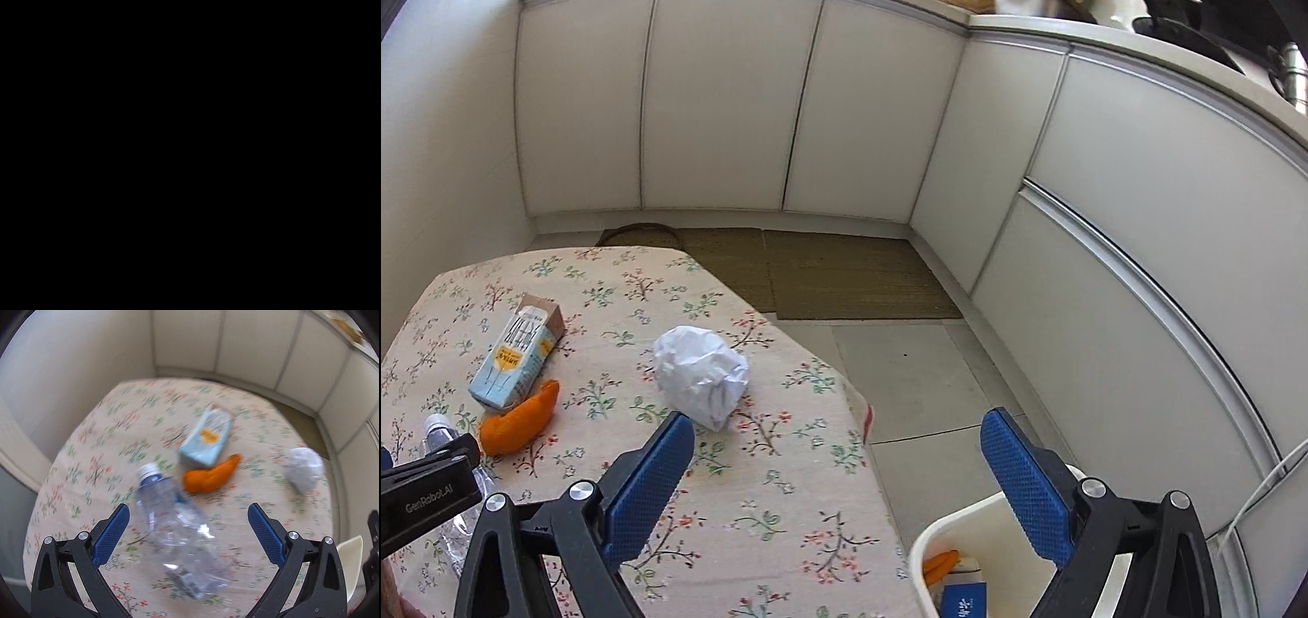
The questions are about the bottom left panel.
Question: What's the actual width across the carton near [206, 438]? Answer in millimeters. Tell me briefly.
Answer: I'd estimate 52 millimeters.

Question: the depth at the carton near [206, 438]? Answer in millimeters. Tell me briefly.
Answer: 210 millimeters.

